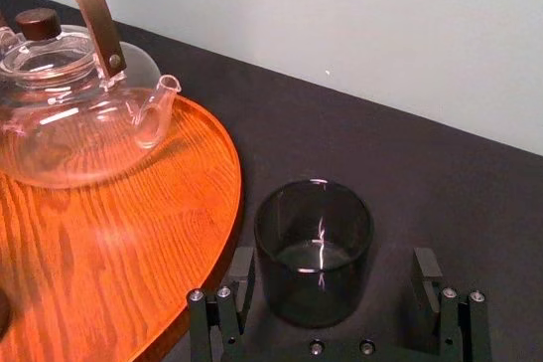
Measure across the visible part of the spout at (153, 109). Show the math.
Real size ≈ 2.2 cm
Opposite edges: (142, 106), (171, 116)
Apparent size = √((171 - 142)² + (116 - 106)²) = 31 px
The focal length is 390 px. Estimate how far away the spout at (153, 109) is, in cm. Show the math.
Distance from the camera = focal length · real size / apparent size = 390 · 2.2 / 31 = 27.7 cm
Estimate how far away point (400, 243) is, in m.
0.273
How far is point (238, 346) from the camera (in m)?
0.138
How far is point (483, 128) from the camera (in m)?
0.376
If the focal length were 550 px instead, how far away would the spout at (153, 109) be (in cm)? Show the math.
Distance from the camera = focal length · real size / apparent size = 550 · 2.2 / 31 = 39.0 cm
